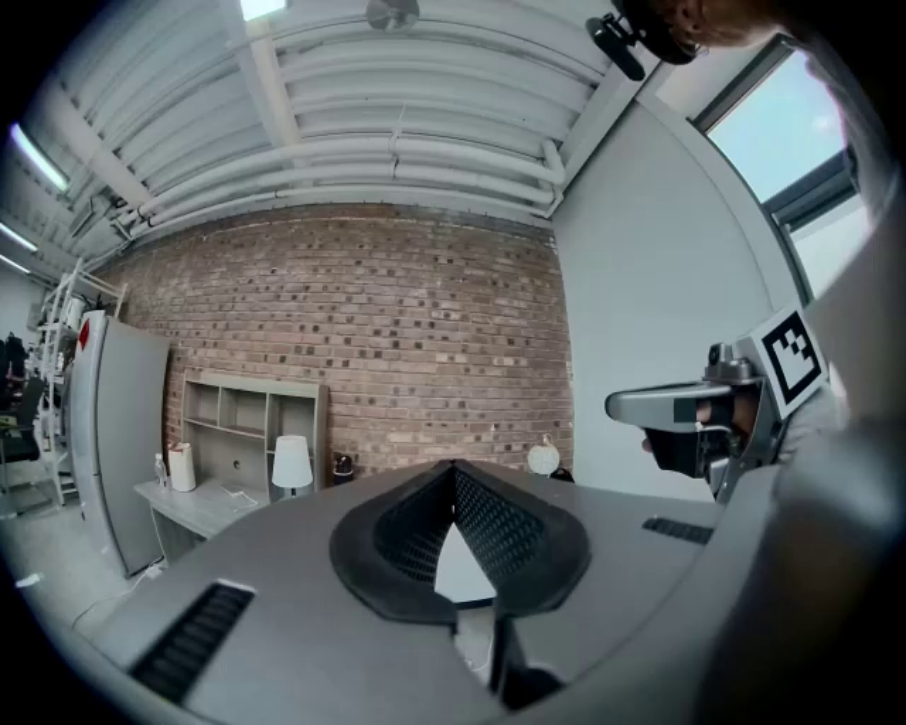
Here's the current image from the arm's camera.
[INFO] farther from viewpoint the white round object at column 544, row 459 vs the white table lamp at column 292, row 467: The white round object
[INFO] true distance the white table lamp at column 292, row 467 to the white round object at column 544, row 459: 96.7 cm
